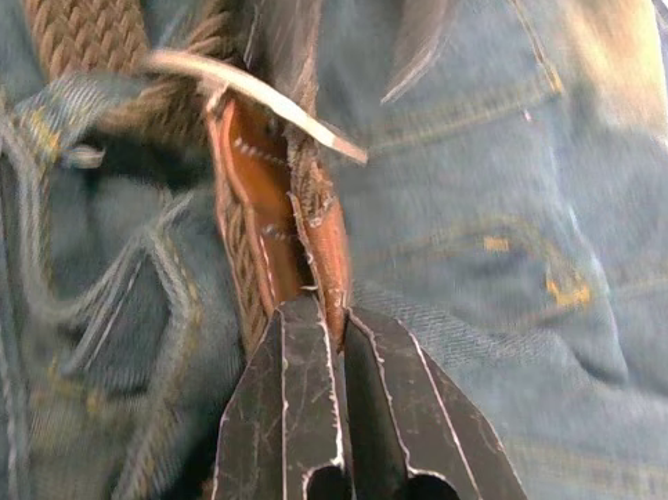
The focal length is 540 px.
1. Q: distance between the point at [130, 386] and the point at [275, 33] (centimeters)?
7.7
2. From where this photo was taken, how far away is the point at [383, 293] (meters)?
0.169
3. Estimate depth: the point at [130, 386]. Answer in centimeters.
10.8
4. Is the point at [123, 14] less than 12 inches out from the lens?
yes
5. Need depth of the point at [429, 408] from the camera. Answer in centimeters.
7.0
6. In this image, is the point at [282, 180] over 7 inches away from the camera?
no
